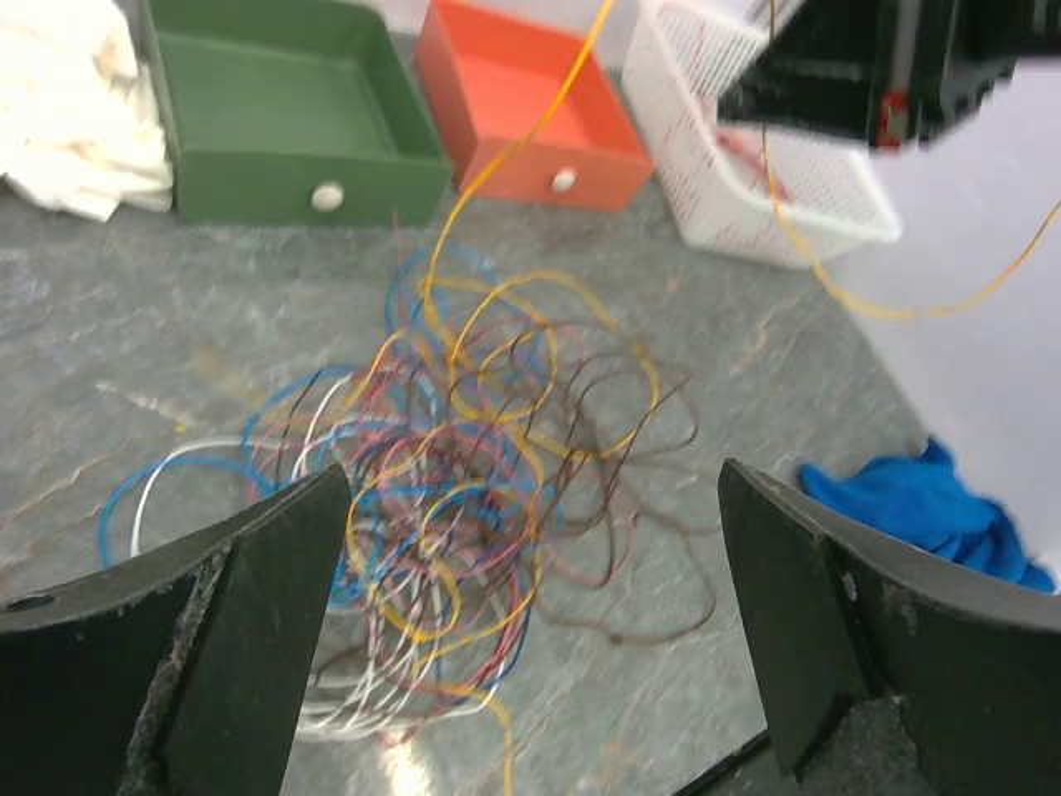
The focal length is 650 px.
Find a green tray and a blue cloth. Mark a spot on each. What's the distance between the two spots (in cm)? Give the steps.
Green tray: at (292, 108), depth: about 52.9 cm
Blue cloth: at (912, 498), depth: about 57.5 cm
Gap in the image plane: about 62.8 cm
Depth gap = 57.5 - 52.9 = 4.6 cm
Total distance = sqrt(gap in the image plane^2 + depth gap^2) = sqrt(62.8^2 + 4.6^2) = 63.0 cm
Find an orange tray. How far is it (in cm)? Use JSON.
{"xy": [491, 67], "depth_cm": 68.2}
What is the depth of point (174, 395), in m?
0.375
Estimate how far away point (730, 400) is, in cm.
59.4
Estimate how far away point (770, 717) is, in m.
0.118
